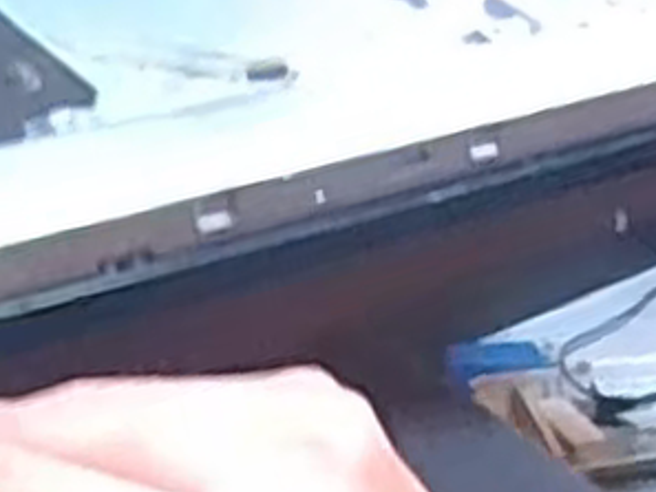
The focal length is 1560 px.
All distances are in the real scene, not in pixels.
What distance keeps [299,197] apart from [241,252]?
20 millimetres

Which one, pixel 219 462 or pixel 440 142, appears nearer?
pixel 219 462

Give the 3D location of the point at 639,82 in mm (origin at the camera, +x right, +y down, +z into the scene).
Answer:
(91, -48, 454)

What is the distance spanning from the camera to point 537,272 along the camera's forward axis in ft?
5.620

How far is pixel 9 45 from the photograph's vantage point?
451mm

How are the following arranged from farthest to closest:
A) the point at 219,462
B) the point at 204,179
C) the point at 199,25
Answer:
the point at 199,25, the point at 204,179, the point at 219,462

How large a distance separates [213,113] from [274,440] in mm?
175

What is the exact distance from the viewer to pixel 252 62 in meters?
0.453

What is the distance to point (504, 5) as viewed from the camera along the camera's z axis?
493 millimetres

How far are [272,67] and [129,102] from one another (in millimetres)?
44

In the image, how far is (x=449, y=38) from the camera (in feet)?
1.572

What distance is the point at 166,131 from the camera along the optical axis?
415 millimetres

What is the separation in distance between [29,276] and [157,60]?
0.359 feet

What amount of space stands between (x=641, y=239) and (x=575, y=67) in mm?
1278

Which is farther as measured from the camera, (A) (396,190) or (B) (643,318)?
(B) (643,318)

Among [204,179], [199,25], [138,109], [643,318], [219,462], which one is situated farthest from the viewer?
[643,318]

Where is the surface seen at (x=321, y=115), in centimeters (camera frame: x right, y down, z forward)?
(-0.2, -3.6, 42.7)

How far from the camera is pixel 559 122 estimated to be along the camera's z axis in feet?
1.442

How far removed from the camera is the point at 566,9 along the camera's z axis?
491 millimetres

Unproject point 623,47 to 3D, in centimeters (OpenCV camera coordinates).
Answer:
(9.0, -6.0, 46.8)

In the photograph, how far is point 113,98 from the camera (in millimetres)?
431

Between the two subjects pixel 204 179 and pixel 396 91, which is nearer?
pixel 204 179

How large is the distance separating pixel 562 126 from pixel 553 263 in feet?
4.238
